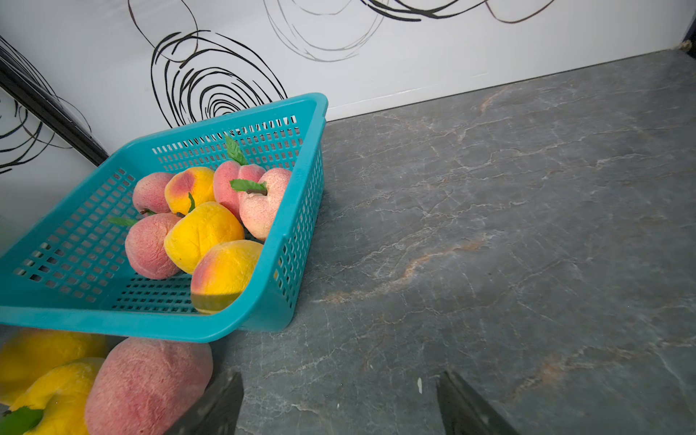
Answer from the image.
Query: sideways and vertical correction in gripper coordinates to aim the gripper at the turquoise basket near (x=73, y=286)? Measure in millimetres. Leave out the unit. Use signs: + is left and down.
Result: (+338, +122)
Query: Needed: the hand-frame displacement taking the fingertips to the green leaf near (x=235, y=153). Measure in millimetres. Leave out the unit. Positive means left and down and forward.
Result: (+138, -16, +251)
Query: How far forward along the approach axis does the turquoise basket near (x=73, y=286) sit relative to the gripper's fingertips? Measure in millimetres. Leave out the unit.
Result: 172
